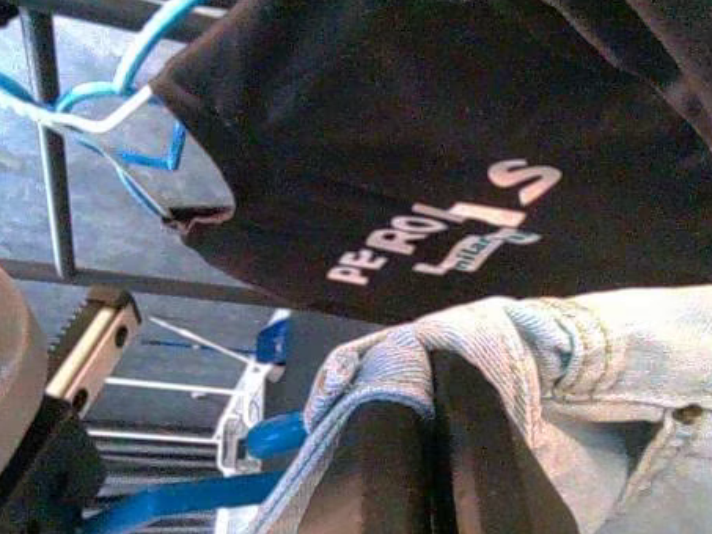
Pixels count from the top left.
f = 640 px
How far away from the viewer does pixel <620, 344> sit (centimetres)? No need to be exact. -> About 11 cm.
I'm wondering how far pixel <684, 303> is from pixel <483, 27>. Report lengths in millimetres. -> Straight line: 161 mm.
